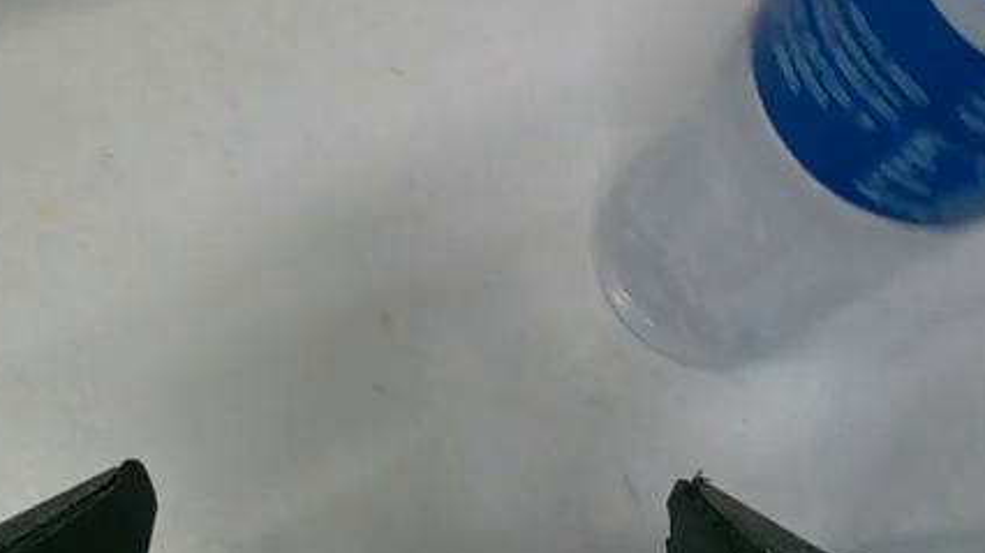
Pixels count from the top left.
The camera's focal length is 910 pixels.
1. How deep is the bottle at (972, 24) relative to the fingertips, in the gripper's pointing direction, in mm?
About 38 mm along the axis.
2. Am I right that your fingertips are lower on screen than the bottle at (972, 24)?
Yes.
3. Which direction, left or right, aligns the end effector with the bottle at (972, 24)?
Confirmed: right.
